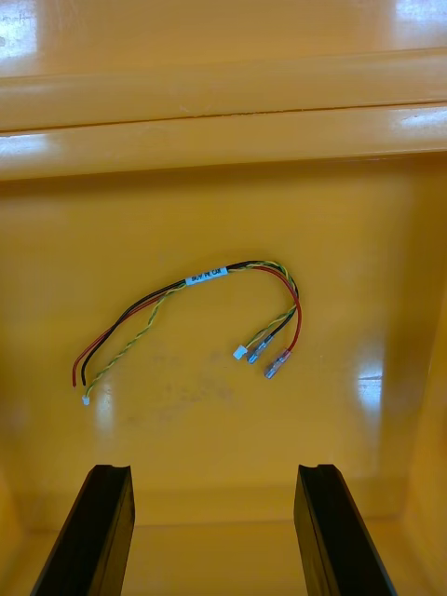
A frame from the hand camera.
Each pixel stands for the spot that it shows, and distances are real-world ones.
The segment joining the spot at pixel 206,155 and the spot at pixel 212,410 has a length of seventeen centimetres.
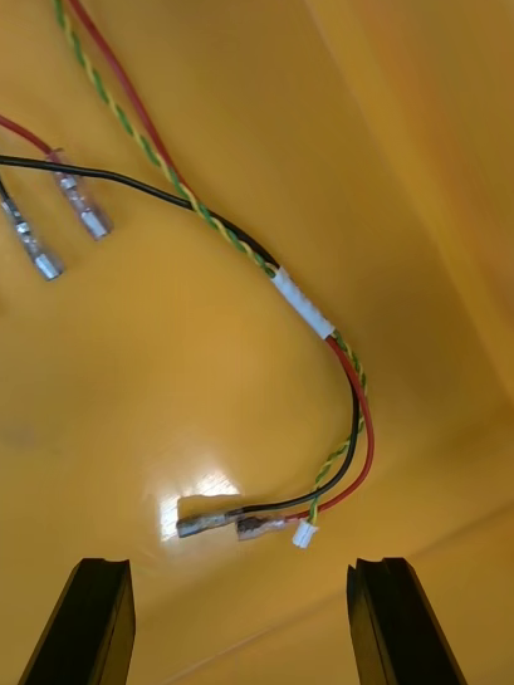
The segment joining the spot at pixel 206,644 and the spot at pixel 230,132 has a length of nineteen centimetres.
